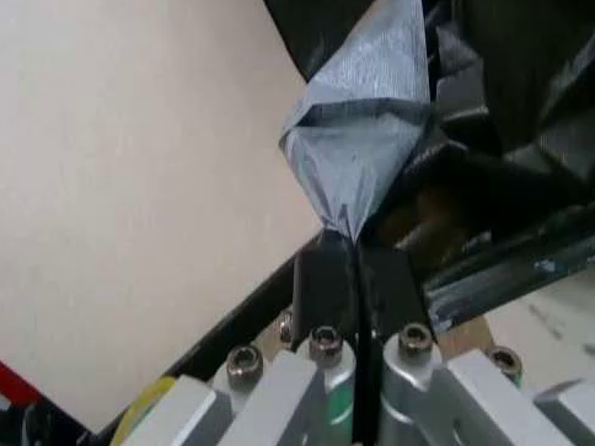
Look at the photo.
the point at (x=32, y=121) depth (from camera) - 43 centimetres
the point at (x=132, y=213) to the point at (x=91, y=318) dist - 13 centimetres
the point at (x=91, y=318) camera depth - 53 centimetres
